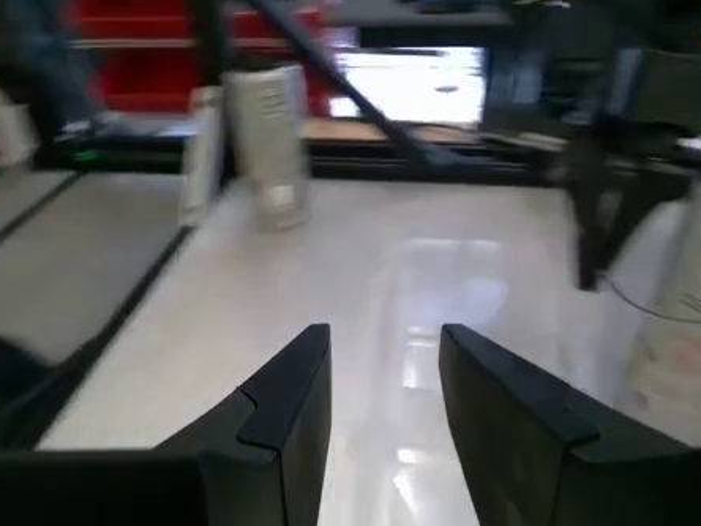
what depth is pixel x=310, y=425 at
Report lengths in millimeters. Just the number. 75
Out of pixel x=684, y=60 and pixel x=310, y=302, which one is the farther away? pixel x=310, y=302
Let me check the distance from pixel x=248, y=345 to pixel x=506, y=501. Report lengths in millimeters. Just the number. 325
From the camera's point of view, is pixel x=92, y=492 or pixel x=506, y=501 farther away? pixel x=506, y=501
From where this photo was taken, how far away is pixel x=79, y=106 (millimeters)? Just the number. 646
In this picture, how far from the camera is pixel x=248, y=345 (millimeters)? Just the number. 383
